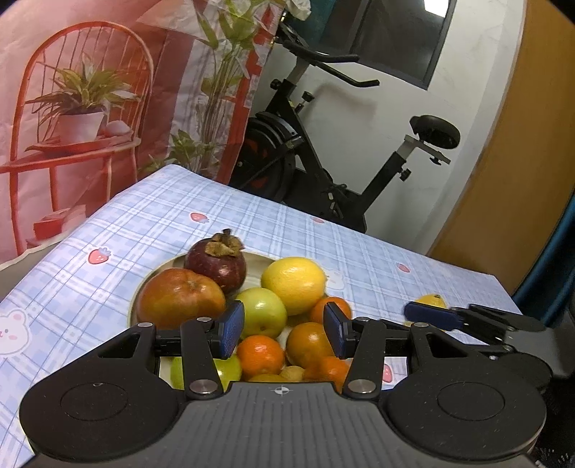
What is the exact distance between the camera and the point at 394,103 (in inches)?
43.04

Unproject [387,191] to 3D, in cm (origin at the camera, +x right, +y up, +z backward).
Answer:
(54.1, 26.5, -127.7)

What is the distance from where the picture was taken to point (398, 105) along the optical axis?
108.7 cm

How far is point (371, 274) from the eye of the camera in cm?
39.2

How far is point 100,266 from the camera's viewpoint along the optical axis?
230 mm

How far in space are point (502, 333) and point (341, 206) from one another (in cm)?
102.9

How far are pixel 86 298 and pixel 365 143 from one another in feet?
4.35

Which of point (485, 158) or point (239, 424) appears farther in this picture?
point (485, 158)

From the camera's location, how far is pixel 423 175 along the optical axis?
1163 millimetres

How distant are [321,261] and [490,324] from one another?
247 millimetres

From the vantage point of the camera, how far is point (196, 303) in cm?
17.1

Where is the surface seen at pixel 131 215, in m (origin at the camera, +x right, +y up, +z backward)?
(-0.201, 0.037, -0.318)

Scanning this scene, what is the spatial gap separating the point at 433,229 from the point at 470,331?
1165mm

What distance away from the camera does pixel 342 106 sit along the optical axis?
1227 mm

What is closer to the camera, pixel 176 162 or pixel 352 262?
pixel 352 262

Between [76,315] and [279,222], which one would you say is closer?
[76,315]

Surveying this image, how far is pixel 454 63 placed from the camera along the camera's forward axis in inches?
33.88

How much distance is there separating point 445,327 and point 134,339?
225 millimetres

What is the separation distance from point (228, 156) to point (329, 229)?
0.78m

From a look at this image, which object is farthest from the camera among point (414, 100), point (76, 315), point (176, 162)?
point (414, 100)

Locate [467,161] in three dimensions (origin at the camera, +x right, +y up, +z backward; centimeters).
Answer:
(87.3, 38.3, -99.1)

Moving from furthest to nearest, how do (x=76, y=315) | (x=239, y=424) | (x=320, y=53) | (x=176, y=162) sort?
1. (x=176, y=162)
2. (x=320, y=53)
3. (x=76, y=315)
4. (x=239, y=424)

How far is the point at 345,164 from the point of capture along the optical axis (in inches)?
52.16
